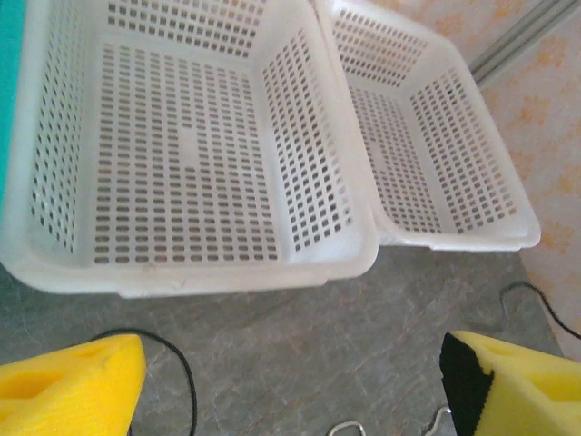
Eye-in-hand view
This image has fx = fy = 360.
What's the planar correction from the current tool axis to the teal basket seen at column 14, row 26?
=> The in-plane displacement from the gripper axis to the teal basket seen at column 14, row 26 amounts to 18.3 centimetres to the left and 8.4 centimetres up.
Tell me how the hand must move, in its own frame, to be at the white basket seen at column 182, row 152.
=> Move the gripper 11.3 centimetres to the left, 2.7 centimetres down and 29.4 centimetres forward.
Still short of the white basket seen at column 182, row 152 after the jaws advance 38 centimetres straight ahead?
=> No
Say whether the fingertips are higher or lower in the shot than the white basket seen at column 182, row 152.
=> In the shot, the fingertips appear lower than the white basket seen at column 182, row 152.
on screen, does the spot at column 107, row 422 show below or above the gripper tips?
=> The spot at column 107, row 422 appears below the gripper tips in the photo.
